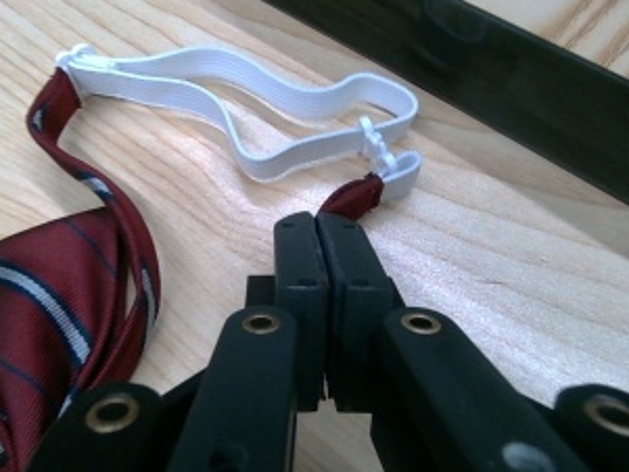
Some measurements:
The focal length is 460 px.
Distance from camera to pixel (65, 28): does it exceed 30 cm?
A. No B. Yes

A

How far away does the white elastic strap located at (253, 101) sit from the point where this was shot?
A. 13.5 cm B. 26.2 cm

A

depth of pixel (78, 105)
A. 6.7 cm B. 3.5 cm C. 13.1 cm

C

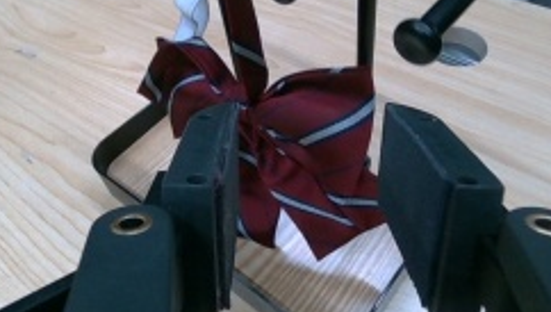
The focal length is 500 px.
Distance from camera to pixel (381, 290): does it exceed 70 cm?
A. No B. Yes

A

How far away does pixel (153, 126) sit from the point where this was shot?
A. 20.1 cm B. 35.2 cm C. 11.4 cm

B

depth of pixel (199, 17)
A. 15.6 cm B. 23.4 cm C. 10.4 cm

B

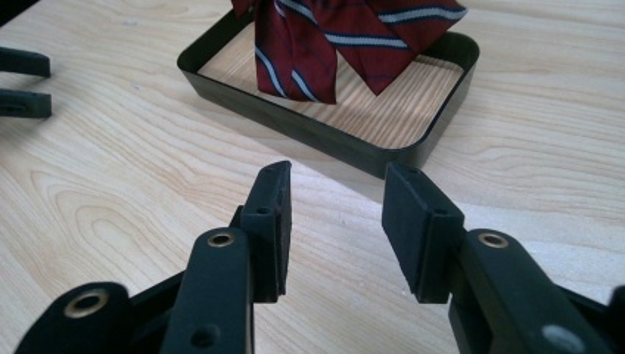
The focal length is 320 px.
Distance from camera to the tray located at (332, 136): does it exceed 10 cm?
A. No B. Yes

B

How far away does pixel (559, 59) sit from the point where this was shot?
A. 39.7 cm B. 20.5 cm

B

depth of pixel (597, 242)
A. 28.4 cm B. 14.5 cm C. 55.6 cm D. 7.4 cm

B

